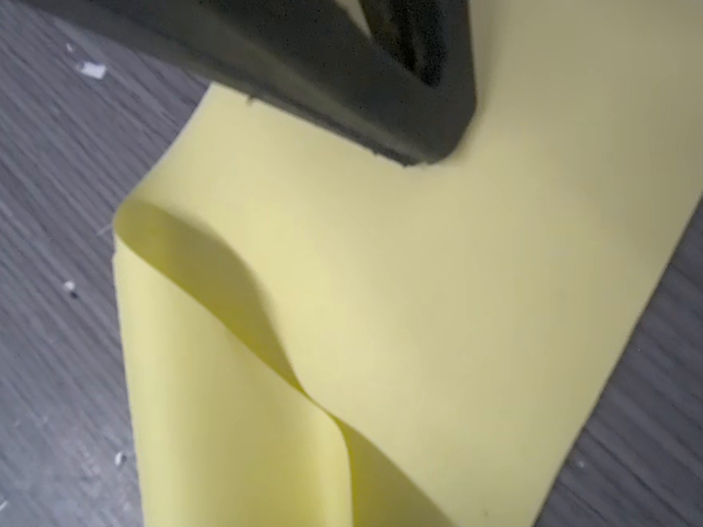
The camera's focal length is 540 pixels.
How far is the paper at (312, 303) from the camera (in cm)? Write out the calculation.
Actual size: about 10.1 cm
Edges: (120, 207), (577, 437)
Size in pixels = sqrt((577 - 120)^2 + (437 - 207)^2) = 512 px
Distance = focal length * actual size / size in pixels = 540 * 10.1 / 512 = 10.7 cm
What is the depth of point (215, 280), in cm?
10.9
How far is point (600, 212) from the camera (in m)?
0.104
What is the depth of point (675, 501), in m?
0.094
